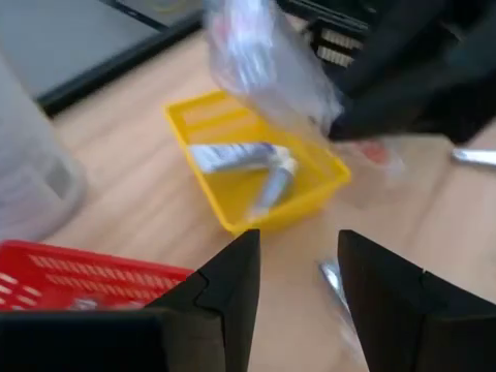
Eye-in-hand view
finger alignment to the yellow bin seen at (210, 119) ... left by 7.3 centimetres and up by 0.6 centimetres
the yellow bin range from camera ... 34.0 centimetres
